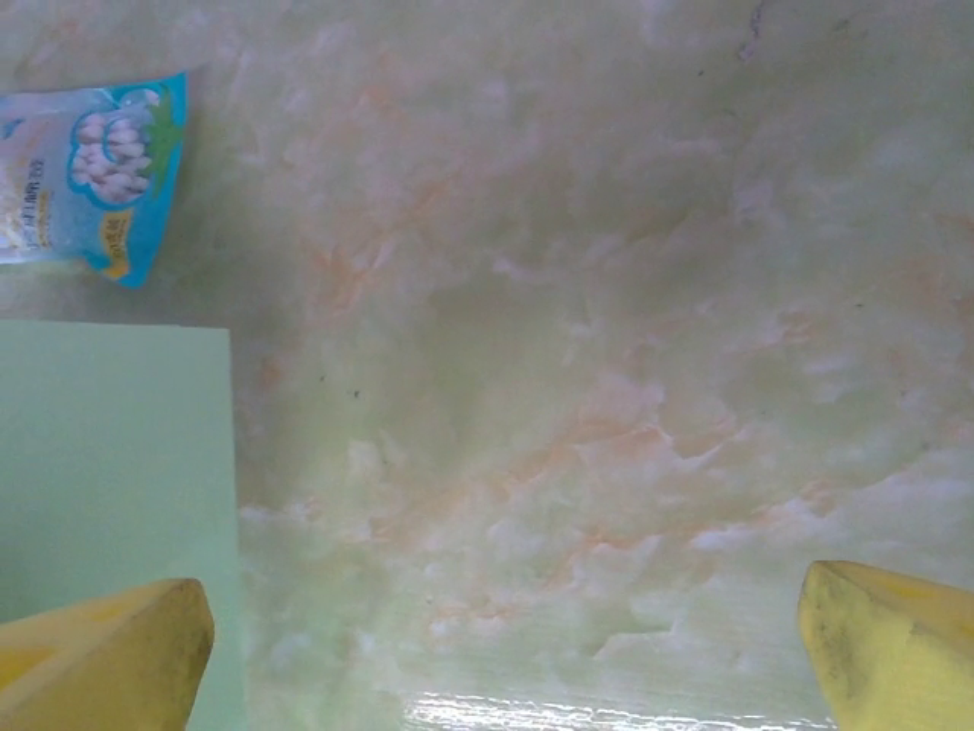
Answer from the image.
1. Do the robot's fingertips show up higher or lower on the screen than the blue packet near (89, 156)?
Lower
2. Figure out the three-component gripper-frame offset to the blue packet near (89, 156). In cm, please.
Left by 18.0 centimetres; up by 4.8 centimetres; forward by 20.5 centimetres
